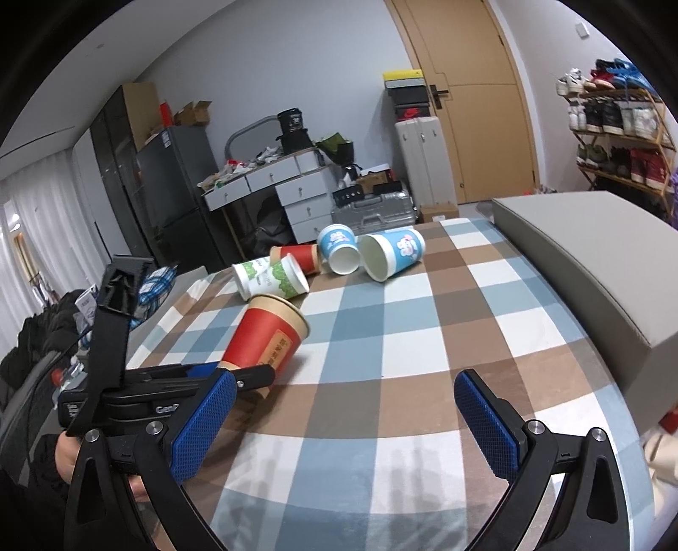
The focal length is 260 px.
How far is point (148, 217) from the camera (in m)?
1.877
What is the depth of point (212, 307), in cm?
49.2
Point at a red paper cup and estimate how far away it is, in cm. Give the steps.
Pixel: (271, 329)
Edge pixels: (238, 326), (293, 354)
Size in the image = √((293 − 238)² + (354 − 326)²) = 62 px
Real size ≈ 5.6 cm
Depth = focal length × real size ÷ size in the image = 260 × 5.6 ÷ 62 = 23.5 cm
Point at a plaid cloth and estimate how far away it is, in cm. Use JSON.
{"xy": [359, 452], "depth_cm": 17.3}
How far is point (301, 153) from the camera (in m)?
1.527
